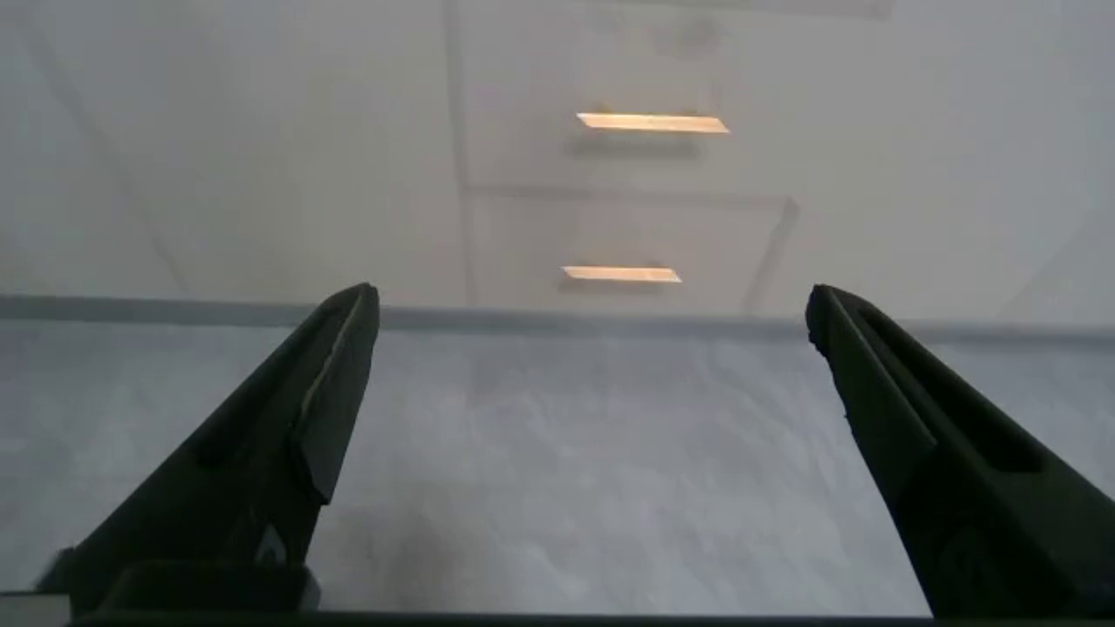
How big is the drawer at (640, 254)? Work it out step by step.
Actual span ≈ 37.1 cm
Opposite edges: (470, 252), (761, 257)
Span in pixels = √((761 - 470)² + (257 - 252)²) = 291 px
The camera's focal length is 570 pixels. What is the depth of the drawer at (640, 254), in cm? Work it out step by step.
Distance = focal length · actual span / span in pixels = 570 · 37.1 / 291 = 72.7 cm
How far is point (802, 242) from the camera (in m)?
0.714
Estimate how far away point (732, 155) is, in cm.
61.8
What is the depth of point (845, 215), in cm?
68.3
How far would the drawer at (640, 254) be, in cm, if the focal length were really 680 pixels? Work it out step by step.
Distance = focal length · actual span / span in pixels = 680 · 37.1 / 291 = 86.7 cm
